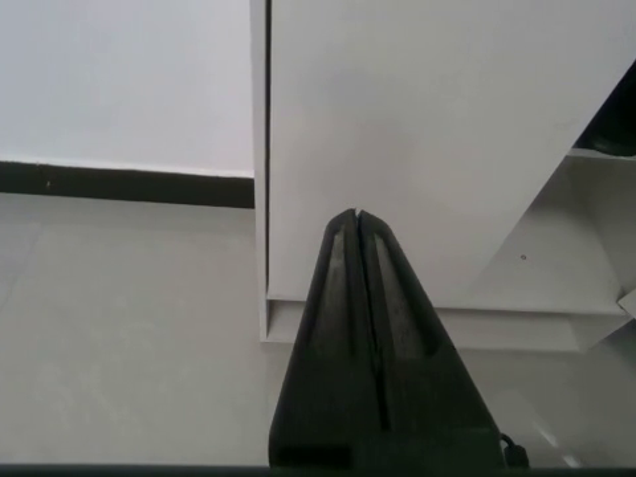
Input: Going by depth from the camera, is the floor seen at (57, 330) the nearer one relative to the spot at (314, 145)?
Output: No
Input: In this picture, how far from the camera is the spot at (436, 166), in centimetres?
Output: About 28.8 centimetres
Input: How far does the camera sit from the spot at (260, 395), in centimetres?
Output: About 47.8 centimetres
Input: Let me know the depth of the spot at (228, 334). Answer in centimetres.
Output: About 51.3 centimetres
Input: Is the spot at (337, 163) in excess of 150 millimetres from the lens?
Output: Yes
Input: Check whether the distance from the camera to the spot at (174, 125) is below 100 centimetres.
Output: Yes
